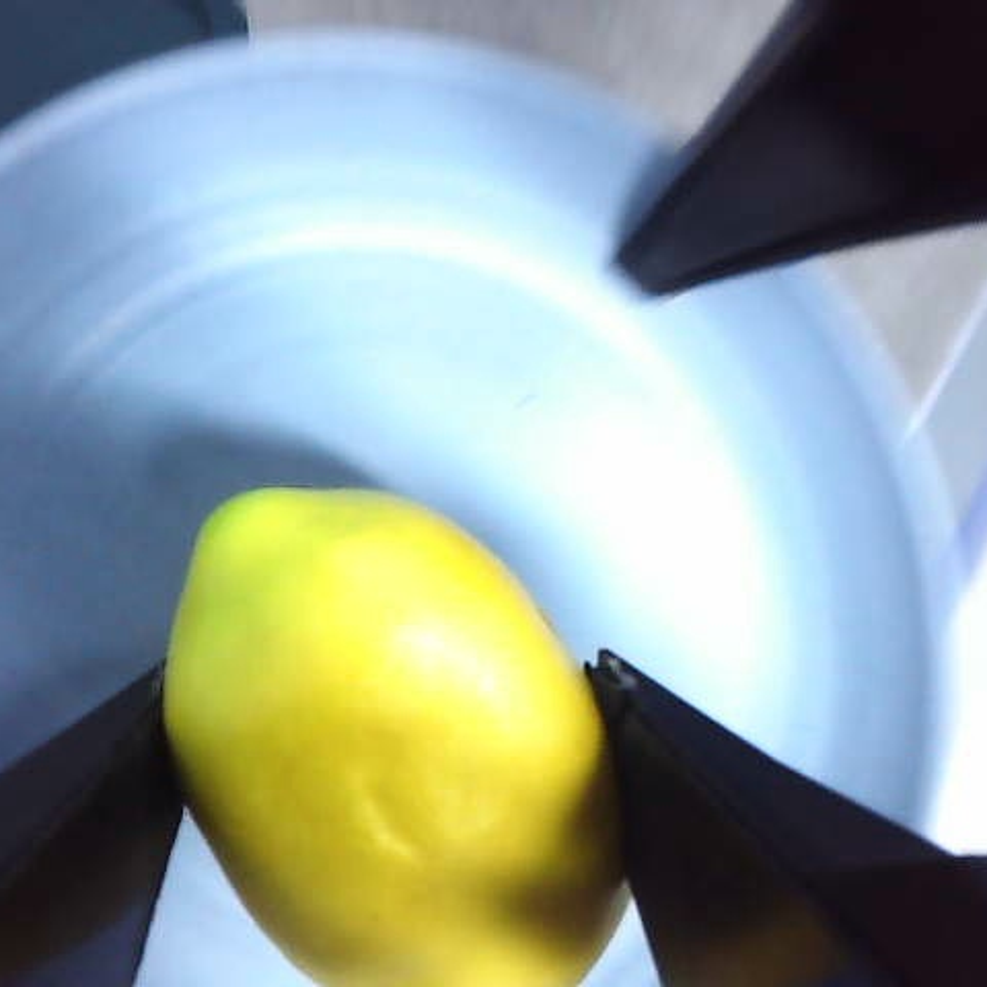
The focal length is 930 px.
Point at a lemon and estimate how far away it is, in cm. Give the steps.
Location: (381, 718)
Endpoints: (169, 737), (603, 737)
Apparent size = 603 - 169 = 434 px
Real size ~ 5.3 cm
Depth = focal length * real size / apparent size = 930 * 5.3 / 434 = 11.4 cm
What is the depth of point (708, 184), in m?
0.17
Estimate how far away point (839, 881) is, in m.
0.07
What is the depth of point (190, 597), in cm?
12.3
